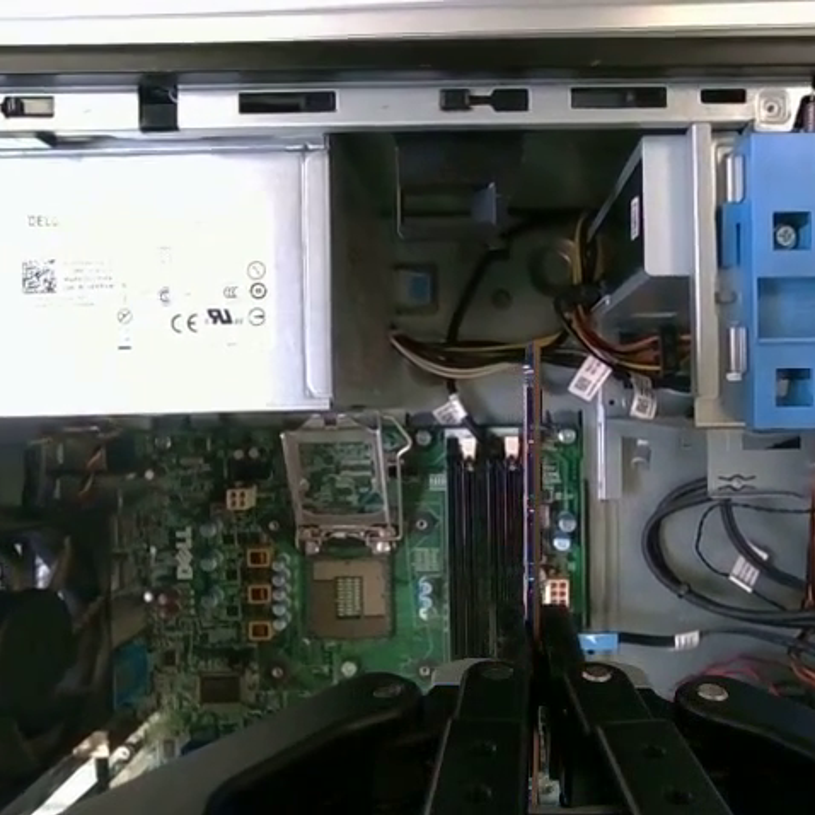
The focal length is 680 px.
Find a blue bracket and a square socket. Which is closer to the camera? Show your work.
Blue bracket: pixel (809, 283), depth ≈ 18.9 cm
Square socket: pixel (348, 597), depth ≈ 33.9 cm
Compare the depths: 18.9 < 33.9
Closer to the camera: blue bracket
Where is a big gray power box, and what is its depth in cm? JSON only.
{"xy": [128, 283], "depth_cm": 19.6}
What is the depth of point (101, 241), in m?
0.196
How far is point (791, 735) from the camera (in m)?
0.092
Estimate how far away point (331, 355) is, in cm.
19.8
